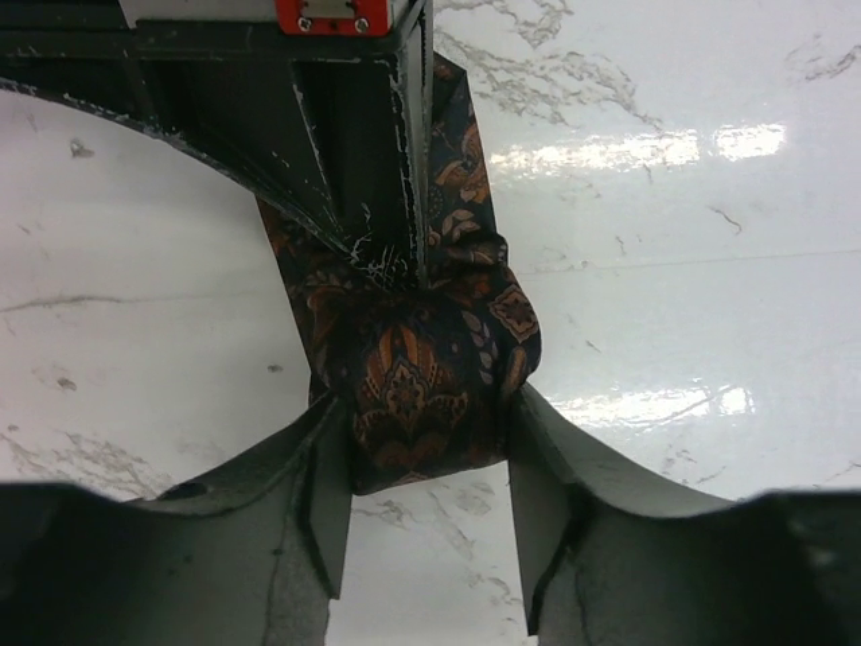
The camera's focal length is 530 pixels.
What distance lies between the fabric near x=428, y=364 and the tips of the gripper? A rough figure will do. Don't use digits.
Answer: two centimetres
